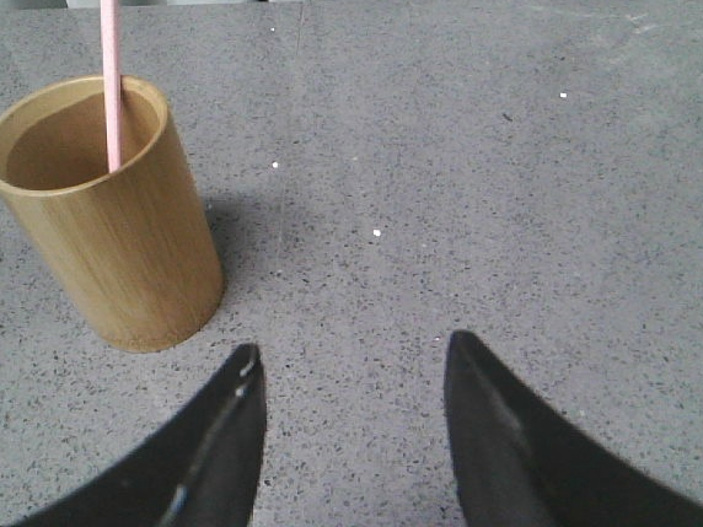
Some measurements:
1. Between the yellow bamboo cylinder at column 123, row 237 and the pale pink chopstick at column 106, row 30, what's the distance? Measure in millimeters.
97 millimetres
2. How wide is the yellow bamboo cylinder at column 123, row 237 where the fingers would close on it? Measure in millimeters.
76 millimetres
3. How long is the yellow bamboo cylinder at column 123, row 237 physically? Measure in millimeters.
144 millimetres
